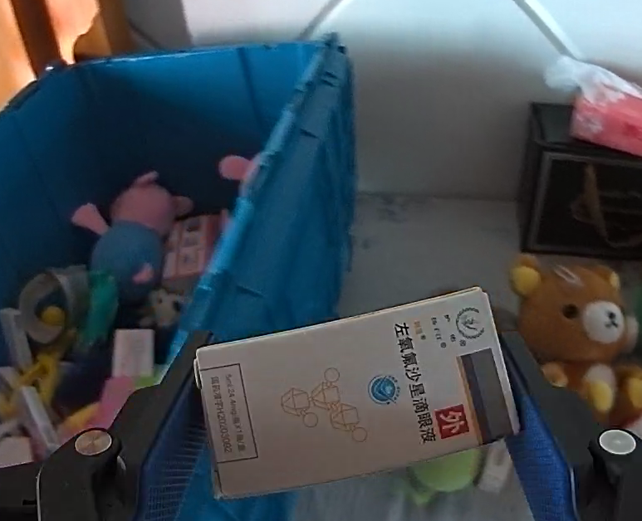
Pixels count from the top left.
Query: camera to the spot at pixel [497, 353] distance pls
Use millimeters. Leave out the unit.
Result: 95
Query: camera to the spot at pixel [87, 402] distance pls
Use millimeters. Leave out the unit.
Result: 479
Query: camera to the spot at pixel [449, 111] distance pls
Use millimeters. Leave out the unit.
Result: 686
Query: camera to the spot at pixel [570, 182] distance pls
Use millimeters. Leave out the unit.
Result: 571
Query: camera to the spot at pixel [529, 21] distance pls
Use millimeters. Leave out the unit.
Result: 565
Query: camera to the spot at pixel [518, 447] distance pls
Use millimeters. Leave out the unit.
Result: 95
